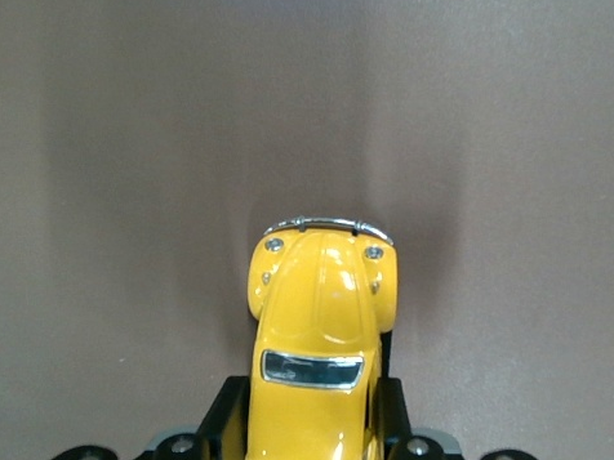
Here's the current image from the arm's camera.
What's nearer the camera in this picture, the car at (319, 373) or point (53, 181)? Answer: The car at (319, 373).
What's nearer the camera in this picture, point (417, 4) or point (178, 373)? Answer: Point (417, 4).
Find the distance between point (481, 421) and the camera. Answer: 17.1 cm.
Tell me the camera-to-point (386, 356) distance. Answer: 16.9 cm.
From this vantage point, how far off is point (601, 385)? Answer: 16.4 cm.
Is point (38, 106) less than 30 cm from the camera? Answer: Yes.
